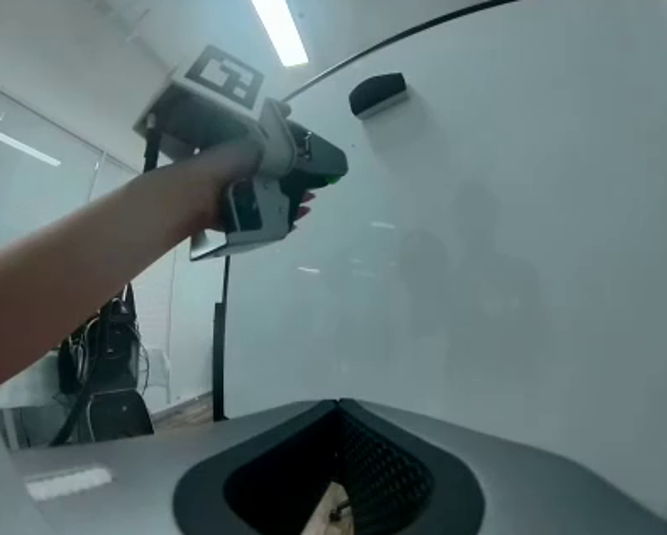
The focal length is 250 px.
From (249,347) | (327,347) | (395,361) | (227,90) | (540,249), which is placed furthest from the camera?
(249,347)

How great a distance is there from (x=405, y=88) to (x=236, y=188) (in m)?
0.398

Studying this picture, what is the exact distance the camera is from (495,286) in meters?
0.299

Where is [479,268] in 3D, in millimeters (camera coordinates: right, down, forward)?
(196, 0, 315)

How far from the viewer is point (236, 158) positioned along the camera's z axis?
0.183 m

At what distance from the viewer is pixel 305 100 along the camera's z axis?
0.600 m

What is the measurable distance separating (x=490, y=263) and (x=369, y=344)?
0.712 ft

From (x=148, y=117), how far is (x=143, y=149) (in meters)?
2.825

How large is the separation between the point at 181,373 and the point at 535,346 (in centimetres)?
329.8

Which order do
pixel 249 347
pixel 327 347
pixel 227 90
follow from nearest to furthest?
1. pixel 227 90
2. pixel 327 347
3. pixel 249 347

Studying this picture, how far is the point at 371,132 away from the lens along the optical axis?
0.456m

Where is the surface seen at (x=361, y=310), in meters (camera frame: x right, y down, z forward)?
(0.046, 0.071, 0.415)

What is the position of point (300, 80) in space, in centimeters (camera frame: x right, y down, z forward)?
(-33.2, -186.5, 222.7)

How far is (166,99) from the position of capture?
14.4cm

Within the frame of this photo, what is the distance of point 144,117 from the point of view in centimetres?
15.4

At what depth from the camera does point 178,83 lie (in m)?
0.132

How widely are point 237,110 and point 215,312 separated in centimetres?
65.2

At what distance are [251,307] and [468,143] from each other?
55.5 cm

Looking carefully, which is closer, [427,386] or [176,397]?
[427,386]

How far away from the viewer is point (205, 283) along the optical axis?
10.046 feet

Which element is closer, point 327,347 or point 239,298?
point 327,347

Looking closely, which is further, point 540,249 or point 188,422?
point 188,422

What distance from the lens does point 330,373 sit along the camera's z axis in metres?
0.433
